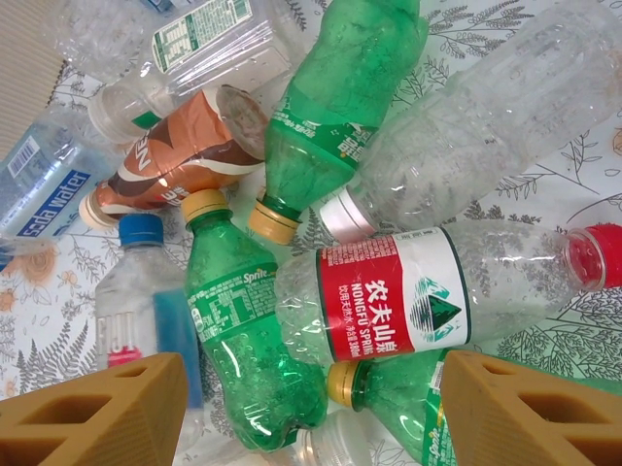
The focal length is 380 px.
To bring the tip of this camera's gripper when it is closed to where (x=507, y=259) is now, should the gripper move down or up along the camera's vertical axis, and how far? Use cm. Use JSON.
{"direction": "up", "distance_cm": 2.1}

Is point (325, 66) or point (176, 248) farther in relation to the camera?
point (176, 248)

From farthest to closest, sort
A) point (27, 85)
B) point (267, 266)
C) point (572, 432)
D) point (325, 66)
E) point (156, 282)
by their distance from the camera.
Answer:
point (27, 85) → point (156, 282) → point (267, 266) → point (325, 66) → point (572, 432)

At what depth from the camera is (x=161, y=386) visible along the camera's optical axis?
80 mm

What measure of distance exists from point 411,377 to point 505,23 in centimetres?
21.8

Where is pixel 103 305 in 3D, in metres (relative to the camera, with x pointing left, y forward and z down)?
(0.137, 0.250, 0.048)

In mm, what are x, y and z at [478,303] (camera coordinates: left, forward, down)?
(-75, 172, 32)

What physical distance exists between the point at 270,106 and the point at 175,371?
0.224 meters

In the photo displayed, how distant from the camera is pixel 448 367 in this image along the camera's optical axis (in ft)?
0.295

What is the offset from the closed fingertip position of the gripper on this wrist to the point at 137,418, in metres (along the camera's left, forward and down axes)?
(0.033, -0.023, 0.000)

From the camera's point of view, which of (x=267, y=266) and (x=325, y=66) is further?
(x=267, y=266)

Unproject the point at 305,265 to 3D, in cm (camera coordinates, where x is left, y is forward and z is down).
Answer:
(0.3, 19.3, 1.7)

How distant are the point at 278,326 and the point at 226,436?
11.6 cm

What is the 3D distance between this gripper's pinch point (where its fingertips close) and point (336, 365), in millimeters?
138

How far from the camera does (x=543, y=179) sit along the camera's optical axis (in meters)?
0.221

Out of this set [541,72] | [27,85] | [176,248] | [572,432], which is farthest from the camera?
[27,85]

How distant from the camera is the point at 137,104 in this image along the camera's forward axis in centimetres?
27.3

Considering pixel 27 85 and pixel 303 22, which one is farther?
pixel 27 85

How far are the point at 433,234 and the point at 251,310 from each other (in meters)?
0.107

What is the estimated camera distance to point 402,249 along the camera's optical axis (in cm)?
18.4

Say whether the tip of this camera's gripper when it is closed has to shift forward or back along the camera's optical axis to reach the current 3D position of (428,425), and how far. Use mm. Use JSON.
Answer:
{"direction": "forward", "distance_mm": 89}

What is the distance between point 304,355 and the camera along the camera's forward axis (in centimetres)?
19.6

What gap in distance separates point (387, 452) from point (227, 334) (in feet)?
0.413

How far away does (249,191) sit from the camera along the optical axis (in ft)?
0.935

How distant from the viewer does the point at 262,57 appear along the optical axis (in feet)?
0.793

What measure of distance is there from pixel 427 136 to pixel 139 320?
0.200 m

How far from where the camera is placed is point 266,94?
276 mm
